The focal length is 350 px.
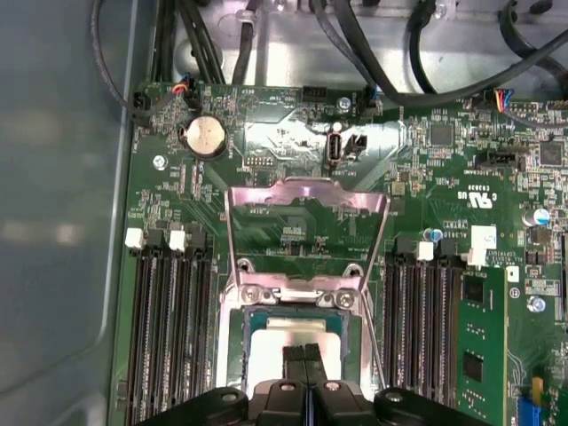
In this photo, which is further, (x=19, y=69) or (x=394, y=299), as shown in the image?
(x=394, y=299)

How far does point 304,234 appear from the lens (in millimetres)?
180

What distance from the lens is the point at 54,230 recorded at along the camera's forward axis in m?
0.13

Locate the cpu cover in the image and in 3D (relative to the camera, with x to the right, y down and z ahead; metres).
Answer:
(306, 194), at (0.012, -0.011, 0.177)

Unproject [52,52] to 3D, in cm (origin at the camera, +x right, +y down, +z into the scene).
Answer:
(-8.2, -5.8, 12.4)

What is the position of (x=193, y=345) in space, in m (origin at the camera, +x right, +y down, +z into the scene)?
(-0.044, 0.064, 0.174)

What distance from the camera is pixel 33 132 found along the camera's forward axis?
4.57 inches

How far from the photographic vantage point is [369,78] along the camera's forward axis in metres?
0.15

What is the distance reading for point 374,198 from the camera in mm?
178

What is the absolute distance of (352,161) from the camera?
0.18 m

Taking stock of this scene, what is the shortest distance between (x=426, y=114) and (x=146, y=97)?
14.7cm

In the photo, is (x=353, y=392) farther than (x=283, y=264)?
No

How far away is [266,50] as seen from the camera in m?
0.20

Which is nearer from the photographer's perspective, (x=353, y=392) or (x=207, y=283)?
(x=353, y=392)

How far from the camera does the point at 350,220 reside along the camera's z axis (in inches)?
7.10

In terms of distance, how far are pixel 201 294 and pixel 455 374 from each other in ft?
0.42

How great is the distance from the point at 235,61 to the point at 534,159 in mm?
173

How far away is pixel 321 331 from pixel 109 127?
140 mm

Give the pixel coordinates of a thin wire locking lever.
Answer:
(373, 341)
